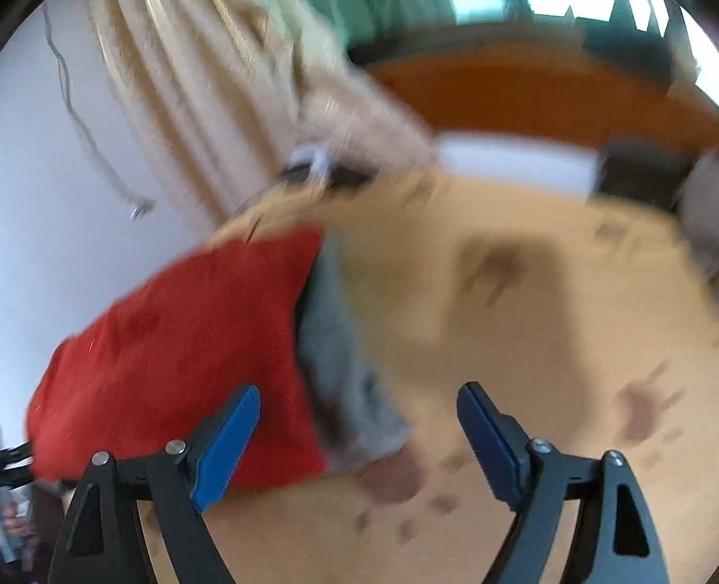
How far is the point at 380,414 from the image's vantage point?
0.402 feet

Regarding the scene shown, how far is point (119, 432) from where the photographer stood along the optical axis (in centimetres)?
12.8

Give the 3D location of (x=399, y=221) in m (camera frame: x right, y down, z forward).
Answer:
(0.032, -0.056, 0.227)

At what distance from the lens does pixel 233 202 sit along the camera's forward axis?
57.8 centimetres

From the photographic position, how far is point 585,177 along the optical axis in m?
0.196

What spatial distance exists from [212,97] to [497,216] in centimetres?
52.9

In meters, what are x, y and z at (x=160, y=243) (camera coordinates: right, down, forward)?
(-0.713, -0.184, 0.873)

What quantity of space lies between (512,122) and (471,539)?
0.343 metres

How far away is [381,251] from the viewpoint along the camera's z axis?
0.679 ft

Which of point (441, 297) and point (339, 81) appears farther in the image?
point (339, 81)

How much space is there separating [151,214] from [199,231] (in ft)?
0.787

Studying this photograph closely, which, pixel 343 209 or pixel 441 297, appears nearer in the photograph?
pixel 441 297

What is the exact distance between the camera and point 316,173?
36.0 cm

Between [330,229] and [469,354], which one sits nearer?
[469,354]

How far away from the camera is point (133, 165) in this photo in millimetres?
712

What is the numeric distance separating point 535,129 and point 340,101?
0.715ft

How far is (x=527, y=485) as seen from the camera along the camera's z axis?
0.174ft
